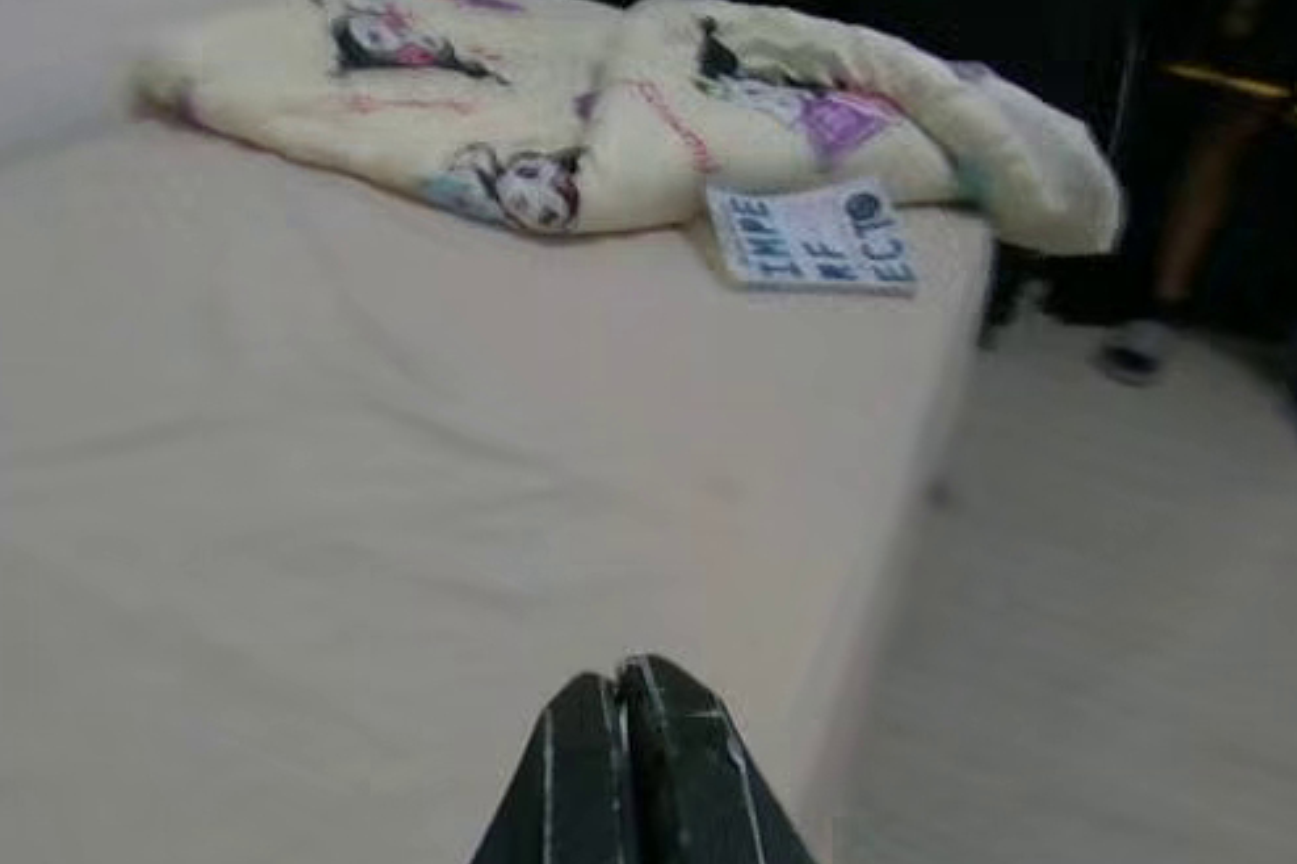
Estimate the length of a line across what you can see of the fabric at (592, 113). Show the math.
Physical span: about 112.8 cm
Opposite edges: (139, 75), (1102, 157)
Span in the image = sqrt((1102 - 139)^2 + (157 - 75)^2) = 966 px
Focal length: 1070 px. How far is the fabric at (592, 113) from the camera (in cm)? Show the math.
Distance from the camera = focal length * physical span / span in the image = 1070 * 112.8 / 966 = 124.9 cm
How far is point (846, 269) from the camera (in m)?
1.063
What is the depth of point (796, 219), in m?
1.108
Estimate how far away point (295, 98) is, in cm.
113.7
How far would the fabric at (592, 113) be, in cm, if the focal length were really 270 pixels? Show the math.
Distance from the camera = focal length * physical span / span in the image = 270 * 112.8 / 966 = 31.5 cm
